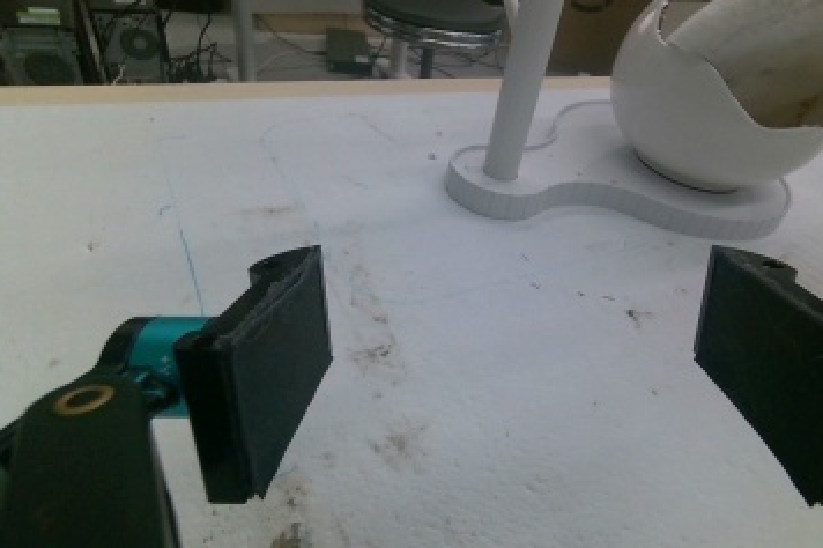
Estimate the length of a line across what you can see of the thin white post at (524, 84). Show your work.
Physical span ≈ 1.9 cm
Opposite edges: (504, 79), (540, 89)
Apparent span = √((540 − 504)² + (89 − 79)²) = 37 px
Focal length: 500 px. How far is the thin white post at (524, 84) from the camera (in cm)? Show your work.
Distance from the camera = focal length × physical span ÷ apparent span = 500 × 1.9 ÷ 37 = 25.7 cm
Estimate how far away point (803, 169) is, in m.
0.425
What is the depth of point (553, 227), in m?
0.281
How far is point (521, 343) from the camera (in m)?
0.209
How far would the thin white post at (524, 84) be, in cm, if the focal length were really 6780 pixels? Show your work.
Distance from the camera = focal length × physical span ÷ apparent span = 6780 × 1.9 ÷ 37 = 348.2 cm
